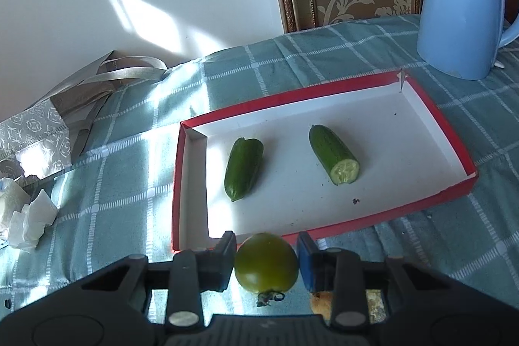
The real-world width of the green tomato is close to 3cm.
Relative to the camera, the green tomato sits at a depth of 13cm.
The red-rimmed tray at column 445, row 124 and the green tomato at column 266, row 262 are 27cm apart.
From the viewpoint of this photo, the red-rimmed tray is 28cm away.
